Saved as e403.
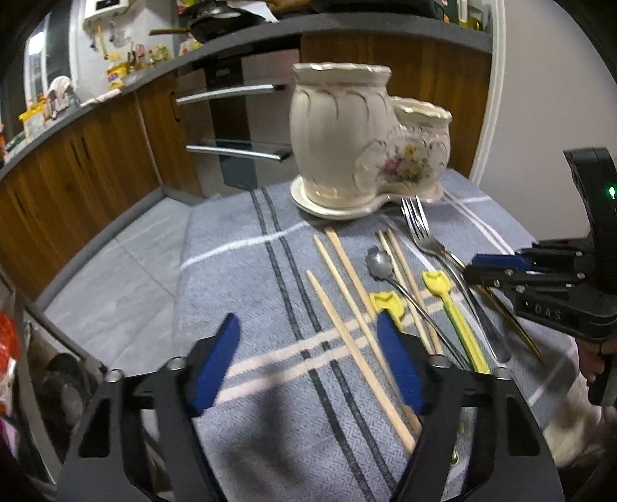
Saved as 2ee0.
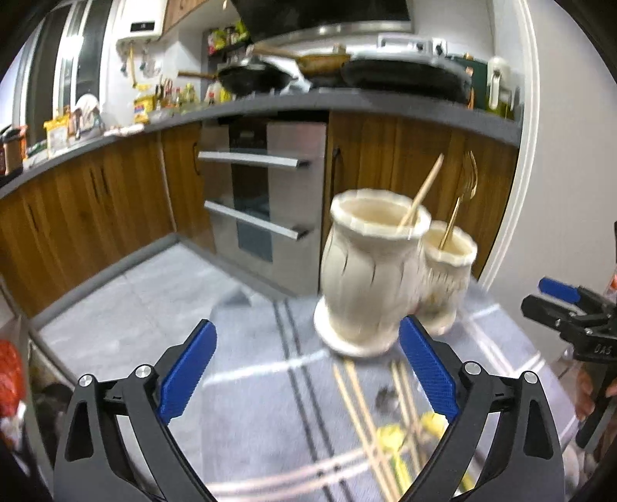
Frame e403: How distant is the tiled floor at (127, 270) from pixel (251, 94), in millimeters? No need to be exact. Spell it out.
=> Nine hundred thirty-four millimetres
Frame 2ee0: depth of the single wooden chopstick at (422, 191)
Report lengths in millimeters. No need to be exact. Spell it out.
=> One hundred eighty-nine millimetres
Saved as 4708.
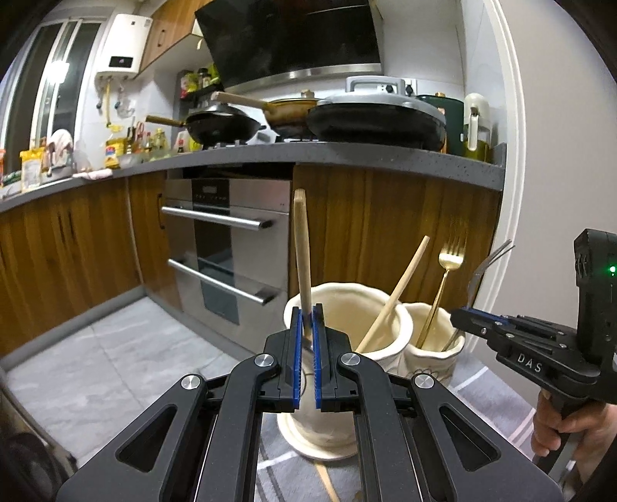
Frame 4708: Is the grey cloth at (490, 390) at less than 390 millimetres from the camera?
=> Yes
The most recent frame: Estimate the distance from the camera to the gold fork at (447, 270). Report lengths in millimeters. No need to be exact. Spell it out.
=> Two hundred eighteen millimetres
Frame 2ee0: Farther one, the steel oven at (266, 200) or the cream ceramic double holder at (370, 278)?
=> The steel oven
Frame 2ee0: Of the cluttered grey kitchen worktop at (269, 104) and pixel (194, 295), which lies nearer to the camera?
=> The cluttered grey kitchen worktop at (269, 104)
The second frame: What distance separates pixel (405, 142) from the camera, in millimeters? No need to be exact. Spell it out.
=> Four hundred thirty-four millimetres
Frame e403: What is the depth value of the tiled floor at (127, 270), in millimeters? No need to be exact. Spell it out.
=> Eight hundred eighty-three millimetres
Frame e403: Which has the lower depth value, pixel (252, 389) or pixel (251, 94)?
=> Pixel (252, 389)
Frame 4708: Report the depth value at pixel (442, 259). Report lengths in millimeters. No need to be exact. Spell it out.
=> Two hundred twenty-eight millimetres
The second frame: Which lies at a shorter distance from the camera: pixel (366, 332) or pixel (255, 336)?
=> Pixel (366, 332)
